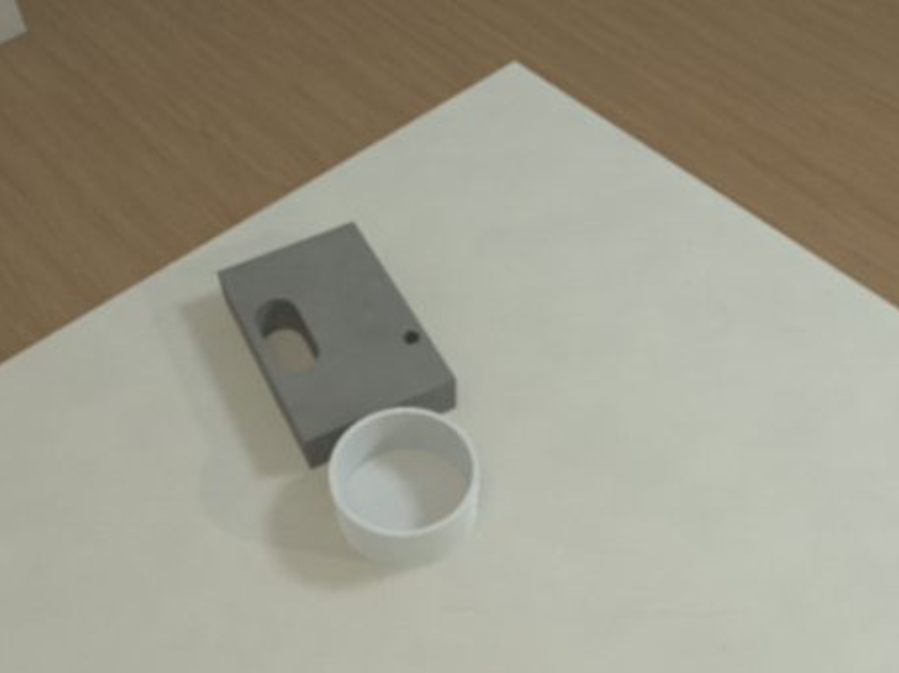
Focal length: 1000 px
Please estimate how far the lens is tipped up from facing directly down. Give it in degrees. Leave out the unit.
39
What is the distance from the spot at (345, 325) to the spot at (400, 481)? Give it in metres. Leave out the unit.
0.14
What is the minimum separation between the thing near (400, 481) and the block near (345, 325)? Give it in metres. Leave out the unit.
0.01
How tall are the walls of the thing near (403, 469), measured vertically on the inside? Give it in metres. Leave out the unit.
0.05
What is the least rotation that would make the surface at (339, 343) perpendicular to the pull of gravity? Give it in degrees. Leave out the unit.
0
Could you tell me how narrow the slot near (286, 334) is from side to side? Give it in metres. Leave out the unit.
0.04
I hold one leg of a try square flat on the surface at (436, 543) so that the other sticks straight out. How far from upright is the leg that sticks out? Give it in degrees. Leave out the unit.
89
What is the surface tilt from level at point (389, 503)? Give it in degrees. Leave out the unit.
0
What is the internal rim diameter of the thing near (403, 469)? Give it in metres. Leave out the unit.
0.10
